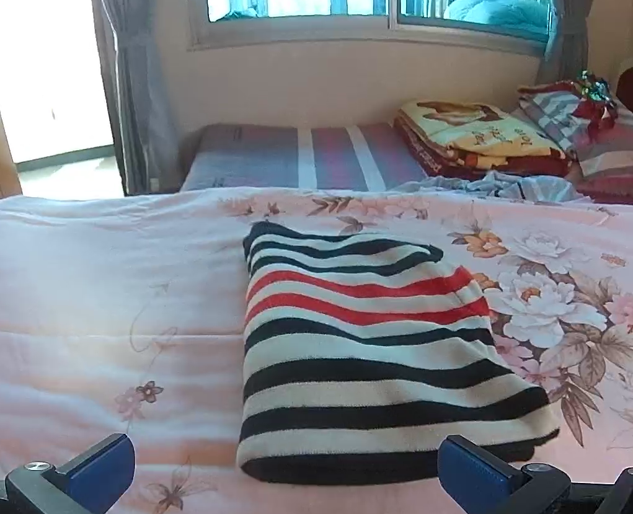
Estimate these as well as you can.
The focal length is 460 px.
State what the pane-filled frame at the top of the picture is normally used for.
A window is used to let light and air into a room.
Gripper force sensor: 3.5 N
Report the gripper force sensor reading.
The gripper force sensor reads 3.5 N.
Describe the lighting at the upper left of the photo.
The upper left is overexposed, with bright daylight washing out the opening to white.
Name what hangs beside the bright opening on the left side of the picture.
A grey curtain
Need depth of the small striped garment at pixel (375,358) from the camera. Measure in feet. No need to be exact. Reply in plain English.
Estimated at 1 foot.
